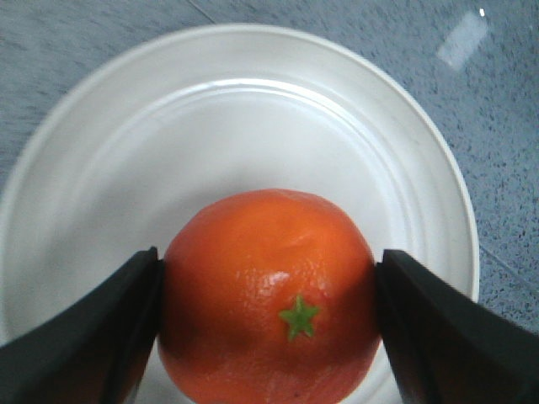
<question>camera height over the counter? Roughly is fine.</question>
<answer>It's 7 inches up.</answer>
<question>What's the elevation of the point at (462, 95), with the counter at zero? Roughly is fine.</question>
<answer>It's 0 inches up.</answer>
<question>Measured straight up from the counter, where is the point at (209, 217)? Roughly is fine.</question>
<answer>Its height is 3 inches.</answer>
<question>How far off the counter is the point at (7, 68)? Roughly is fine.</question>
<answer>Its height is 0 inches.</answer>
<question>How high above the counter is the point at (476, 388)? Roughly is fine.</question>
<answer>It's 5 inches up.</answer>
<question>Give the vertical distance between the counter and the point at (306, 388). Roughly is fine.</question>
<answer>Its height is 3 inches.</answer>
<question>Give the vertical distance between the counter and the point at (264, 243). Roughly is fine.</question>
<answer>Its height is 3 inches.</answer>
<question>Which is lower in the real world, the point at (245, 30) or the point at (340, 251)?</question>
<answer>It's the point at (245, 30).</answer>
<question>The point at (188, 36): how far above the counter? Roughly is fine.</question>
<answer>Its height is 1 inch.</answer>
